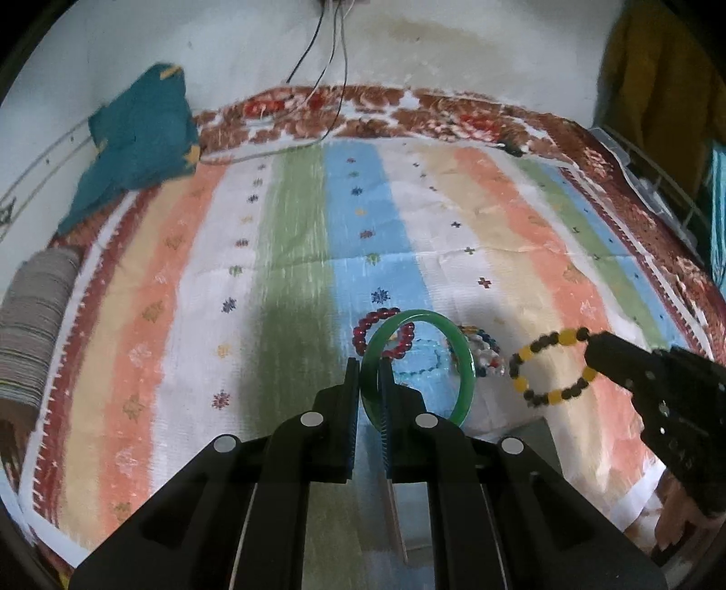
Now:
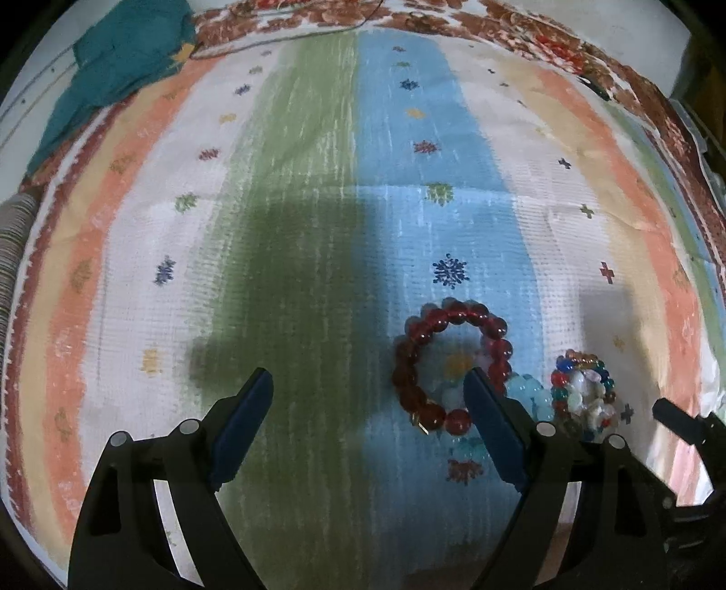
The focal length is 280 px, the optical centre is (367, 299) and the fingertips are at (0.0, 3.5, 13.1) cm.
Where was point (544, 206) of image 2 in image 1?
[437, 254]
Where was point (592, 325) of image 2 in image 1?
[472, 312]
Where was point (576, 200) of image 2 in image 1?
[463, 246]
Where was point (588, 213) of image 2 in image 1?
[470, 251]
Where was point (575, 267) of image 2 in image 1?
[457, 283]
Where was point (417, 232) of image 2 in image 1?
[362, 279]
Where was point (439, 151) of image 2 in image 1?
[373, 235]
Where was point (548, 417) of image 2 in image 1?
[446, 360]
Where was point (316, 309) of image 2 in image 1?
[314, 318]
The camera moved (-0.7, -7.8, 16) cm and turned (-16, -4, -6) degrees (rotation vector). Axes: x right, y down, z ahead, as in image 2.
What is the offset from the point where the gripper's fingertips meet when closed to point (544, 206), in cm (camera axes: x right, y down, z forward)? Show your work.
In image 1: (437, 254)
Lens distortion: too large to triangulate
Depth by eye ≈ 18.3 cm
Right of the camera ≈ 14.2 cm
Down from the camera ≈ -7.5 cm
Offset = (right, down, depth) − fingertips = (14.2, -7.5, 18.3) − (0.0, 3.5, 13.1) = (14.2, -11.0, 5.2) cm
Between the fingers? no
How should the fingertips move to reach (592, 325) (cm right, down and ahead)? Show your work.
In image 1: (472, 312)
Lens distortion: too large to triangulate
Depth by eye ≈ 15.3 cm
Right of the camera ≈ 16.3 cm
Down from the camera ≈ 1.8 cm
Offset = (right, down, depth) − fingertips = (16.3, 1.8, 15.3) − (0.0, 3.5, 13.1) = (16.3, -1.7, 2.2) cm
Between the fingers? no
